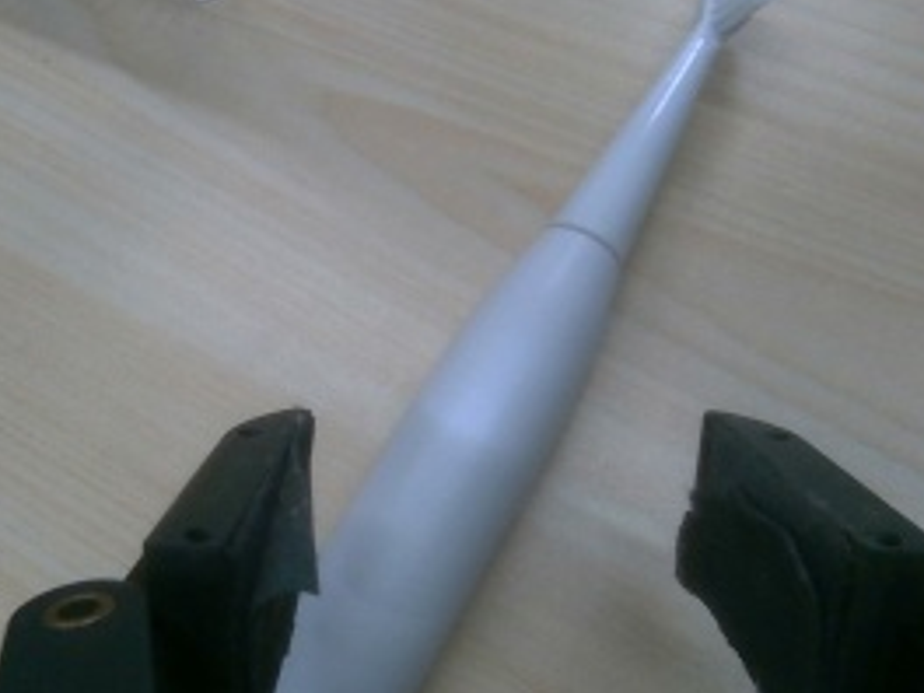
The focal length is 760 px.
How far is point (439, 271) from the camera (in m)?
0.16
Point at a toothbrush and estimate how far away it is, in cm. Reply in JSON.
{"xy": [414, 540], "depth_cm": 12.8}
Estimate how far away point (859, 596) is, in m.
0.07
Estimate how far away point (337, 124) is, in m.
0.17
